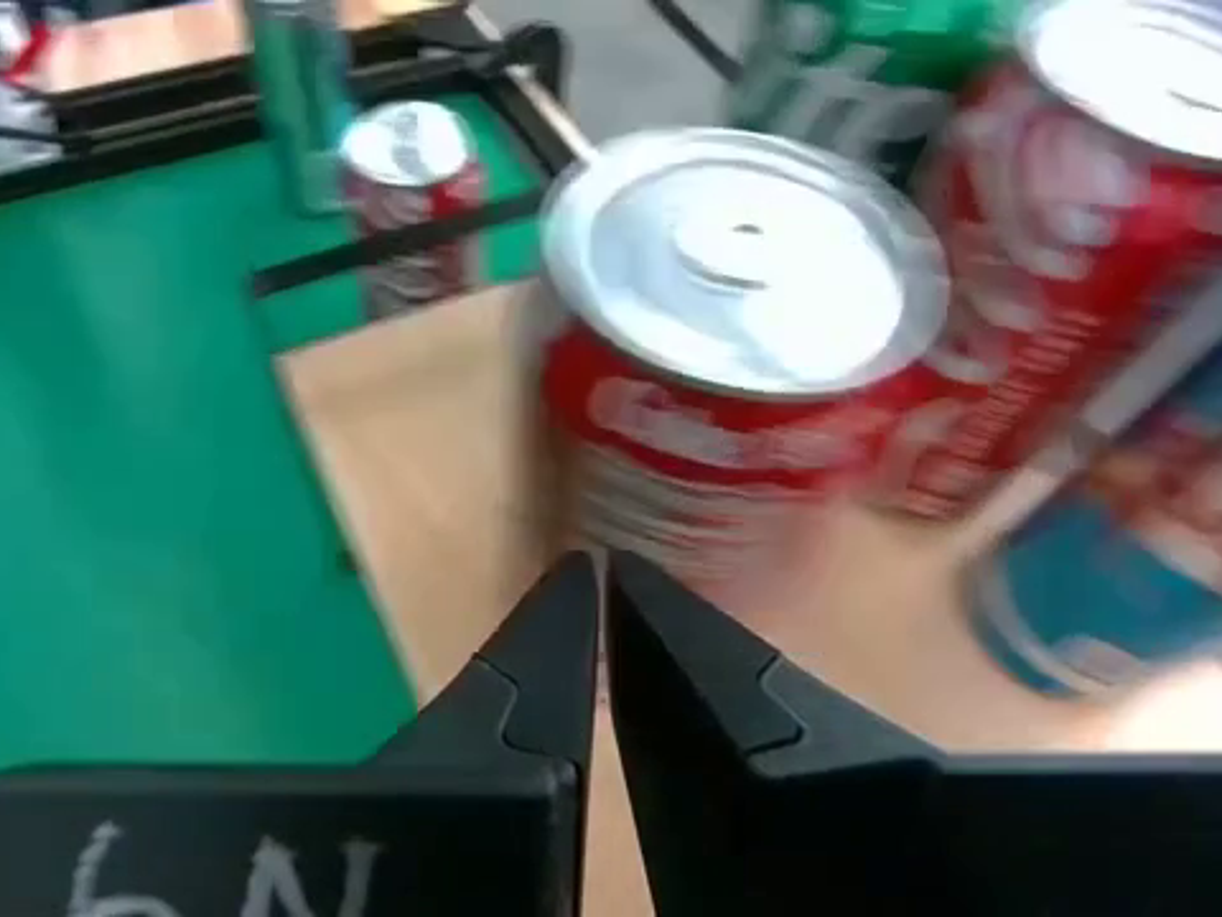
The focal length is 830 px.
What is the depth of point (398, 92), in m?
0.57
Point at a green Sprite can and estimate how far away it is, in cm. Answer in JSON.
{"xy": [859, 64], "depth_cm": 18.7}
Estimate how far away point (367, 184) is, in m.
0.35
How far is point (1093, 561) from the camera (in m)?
0.18
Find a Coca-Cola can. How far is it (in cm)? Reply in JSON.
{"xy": [1136, 143], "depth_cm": 14.1}
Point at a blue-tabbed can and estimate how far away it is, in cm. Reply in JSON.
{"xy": [1187, 551], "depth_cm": 15.6}
